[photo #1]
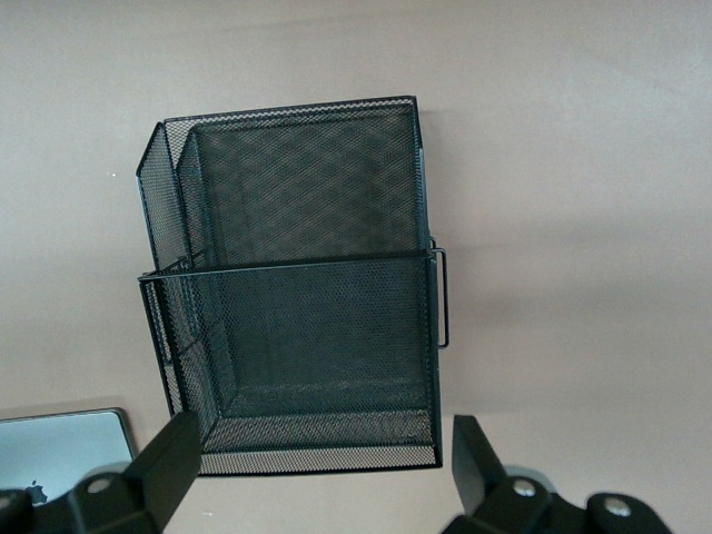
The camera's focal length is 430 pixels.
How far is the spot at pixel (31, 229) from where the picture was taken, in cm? 51 centimeters
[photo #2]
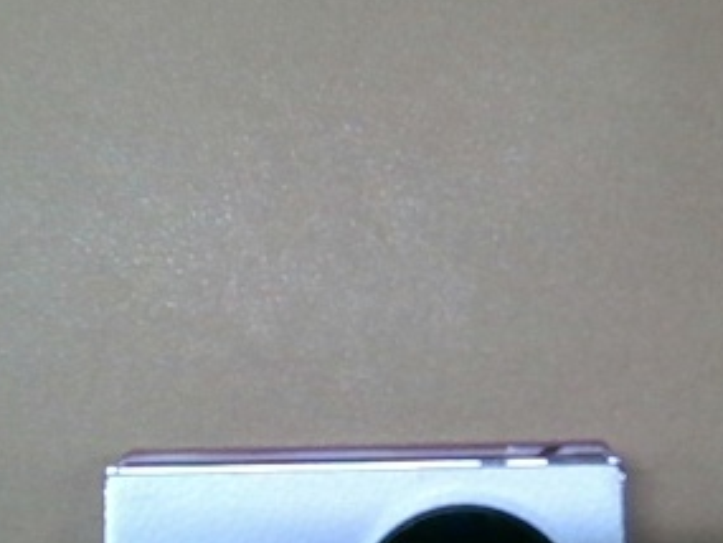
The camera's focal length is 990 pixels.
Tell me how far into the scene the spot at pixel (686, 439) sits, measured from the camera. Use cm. 15 centimeters
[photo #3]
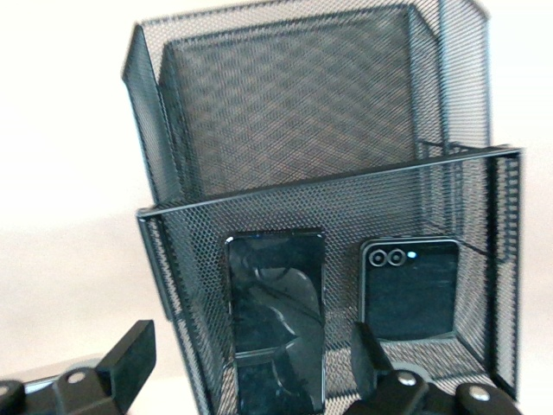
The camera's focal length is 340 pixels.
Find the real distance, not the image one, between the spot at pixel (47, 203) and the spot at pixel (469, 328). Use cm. 44 centimeters
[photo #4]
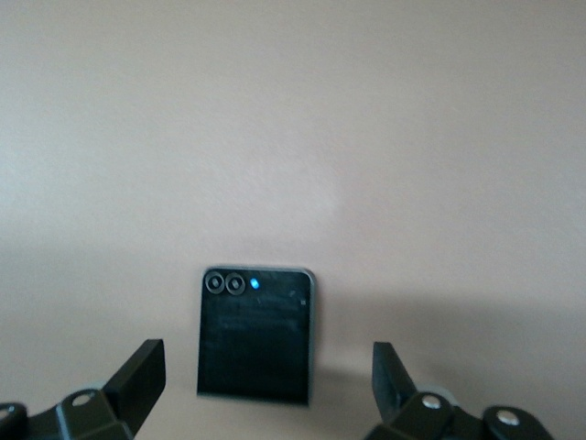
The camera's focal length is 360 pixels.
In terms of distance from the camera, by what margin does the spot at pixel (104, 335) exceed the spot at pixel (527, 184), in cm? 3 centimeters
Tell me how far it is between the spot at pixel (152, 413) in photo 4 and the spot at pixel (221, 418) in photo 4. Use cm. 5 centimeters
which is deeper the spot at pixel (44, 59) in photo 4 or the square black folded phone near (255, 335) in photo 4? The spot at pixel (44, 59) in photo 4
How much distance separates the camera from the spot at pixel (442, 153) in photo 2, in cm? 16 centimeters
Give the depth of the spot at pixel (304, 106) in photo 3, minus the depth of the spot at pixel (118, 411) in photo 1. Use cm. -22 centimeters
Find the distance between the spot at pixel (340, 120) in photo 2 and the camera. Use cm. 16 centimeters
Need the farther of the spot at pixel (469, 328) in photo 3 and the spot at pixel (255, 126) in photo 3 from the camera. The spot at pixel (255, 126) in photo 3
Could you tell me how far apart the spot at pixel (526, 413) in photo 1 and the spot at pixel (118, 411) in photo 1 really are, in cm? 53 centimeters
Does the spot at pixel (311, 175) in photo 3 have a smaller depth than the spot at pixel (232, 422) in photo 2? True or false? False
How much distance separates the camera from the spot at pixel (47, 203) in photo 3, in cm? 36 centimeters
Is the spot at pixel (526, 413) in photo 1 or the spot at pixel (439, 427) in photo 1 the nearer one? The spot at pixel (439, 427) in photo 1
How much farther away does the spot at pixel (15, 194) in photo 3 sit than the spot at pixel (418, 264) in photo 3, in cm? 11 centimeters
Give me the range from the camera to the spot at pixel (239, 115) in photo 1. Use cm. 45 centimeters
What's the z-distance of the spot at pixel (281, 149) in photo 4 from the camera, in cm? 24 centimeters
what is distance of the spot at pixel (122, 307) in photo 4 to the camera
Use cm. 25 centimeters
